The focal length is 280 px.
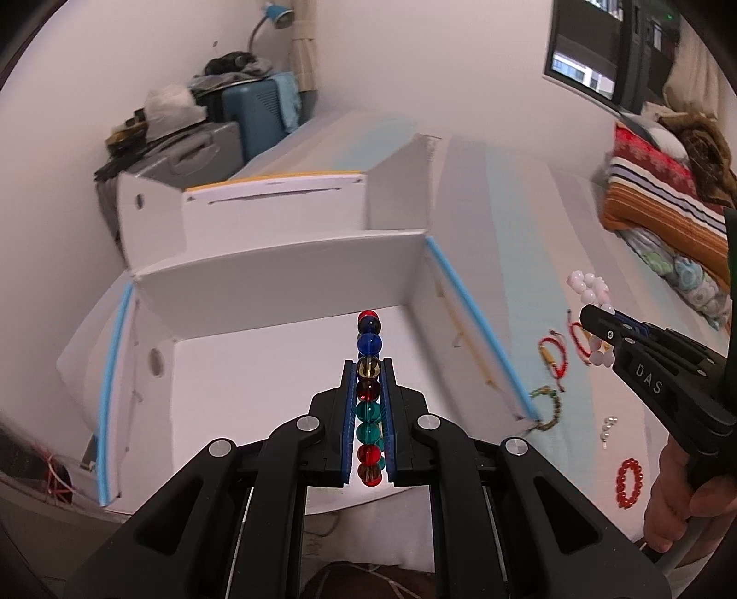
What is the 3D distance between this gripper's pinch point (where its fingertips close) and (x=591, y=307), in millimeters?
169

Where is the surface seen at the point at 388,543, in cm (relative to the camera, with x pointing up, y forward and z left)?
(-23.3, 20.1, -2.1)

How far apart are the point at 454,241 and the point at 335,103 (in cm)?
99.9

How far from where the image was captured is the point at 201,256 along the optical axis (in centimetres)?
24.9

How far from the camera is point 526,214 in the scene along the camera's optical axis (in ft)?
2.169

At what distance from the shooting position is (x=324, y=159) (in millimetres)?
757

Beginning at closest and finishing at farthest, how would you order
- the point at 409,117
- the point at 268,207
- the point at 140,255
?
the point at 140,255 < the point at 268,207 < the point at 409,117

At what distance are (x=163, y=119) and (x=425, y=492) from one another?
37.85 inches

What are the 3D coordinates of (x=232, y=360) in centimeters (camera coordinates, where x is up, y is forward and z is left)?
(-6.9, 31.1, 16.2)

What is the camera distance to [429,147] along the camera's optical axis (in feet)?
0.949

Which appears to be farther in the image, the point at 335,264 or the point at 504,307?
the point at 504,307

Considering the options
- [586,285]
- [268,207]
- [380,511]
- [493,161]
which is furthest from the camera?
[493,161]

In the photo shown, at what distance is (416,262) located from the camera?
1.107 ft

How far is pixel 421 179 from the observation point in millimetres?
307

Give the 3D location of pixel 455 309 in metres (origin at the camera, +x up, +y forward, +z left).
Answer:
(-0.007, 0.270, -0.089)

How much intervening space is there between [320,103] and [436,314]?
123.4 cm

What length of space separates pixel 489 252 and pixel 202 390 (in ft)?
1.745

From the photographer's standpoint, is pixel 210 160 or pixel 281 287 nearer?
pixel 281 287

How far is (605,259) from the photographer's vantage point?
58.0 cm

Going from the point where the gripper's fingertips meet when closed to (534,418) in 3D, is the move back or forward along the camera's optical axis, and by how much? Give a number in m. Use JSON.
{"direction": "forward", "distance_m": 0.046}

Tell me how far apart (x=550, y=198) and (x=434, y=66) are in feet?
2.325

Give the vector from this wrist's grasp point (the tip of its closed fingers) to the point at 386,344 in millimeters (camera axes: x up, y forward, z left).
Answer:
(-17, 216, -25)

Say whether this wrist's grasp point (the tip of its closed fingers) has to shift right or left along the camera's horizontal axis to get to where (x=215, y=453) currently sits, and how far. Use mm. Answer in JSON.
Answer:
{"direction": "left", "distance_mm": 39}

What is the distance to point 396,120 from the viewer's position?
1011 millimetres

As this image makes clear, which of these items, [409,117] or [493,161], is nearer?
[493,161]

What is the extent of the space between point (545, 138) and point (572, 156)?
0.517 feet

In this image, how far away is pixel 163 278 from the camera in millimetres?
243
